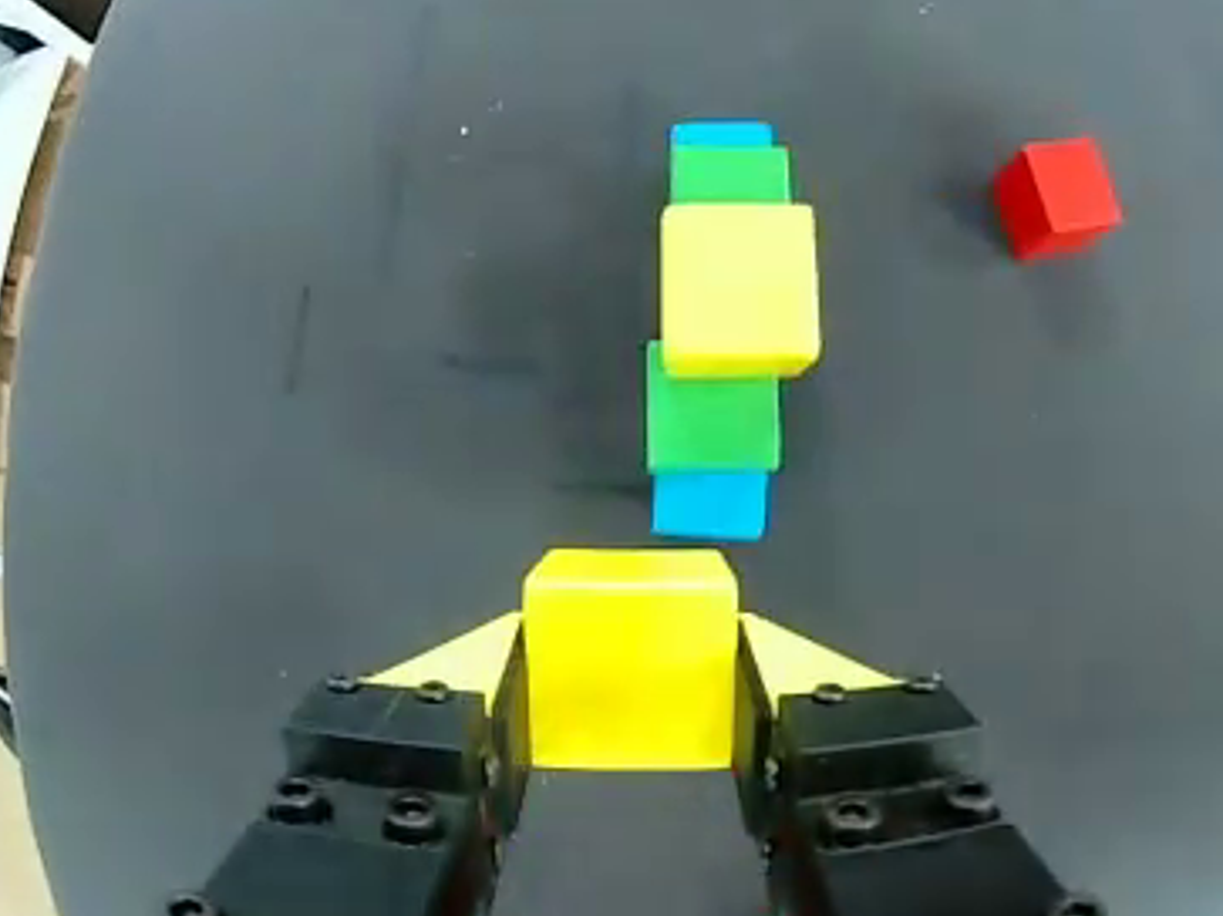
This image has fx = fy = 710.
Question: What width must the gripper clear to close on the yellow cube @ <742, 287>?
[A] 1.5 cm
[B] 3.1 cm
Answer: B

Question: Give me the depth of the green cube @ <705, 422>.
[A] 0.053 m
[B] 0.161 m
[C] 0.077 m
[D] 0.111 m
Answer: B

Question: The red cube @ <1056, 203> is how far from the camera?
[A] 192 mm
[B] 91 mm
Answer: A

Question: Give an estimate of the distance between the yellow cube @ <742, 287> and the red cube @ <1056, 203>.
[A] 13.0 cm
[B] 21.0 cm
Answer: A

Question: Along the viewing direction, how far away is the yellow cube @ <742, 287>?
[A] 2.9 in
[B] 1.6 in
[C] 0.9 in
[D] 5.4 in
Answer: D

